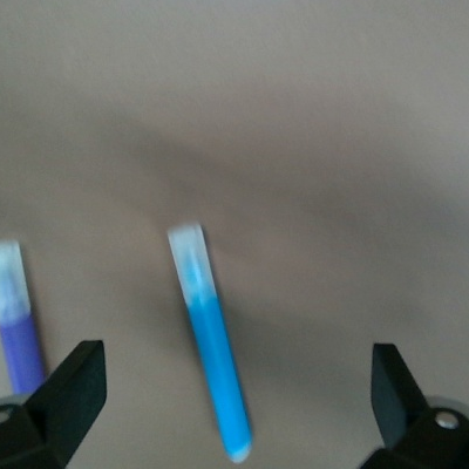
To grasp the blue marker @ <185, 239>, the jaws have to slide left.
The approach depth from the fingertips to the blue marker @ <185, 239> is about 48 mm.
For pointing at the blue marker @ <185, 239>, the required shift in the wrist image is up.
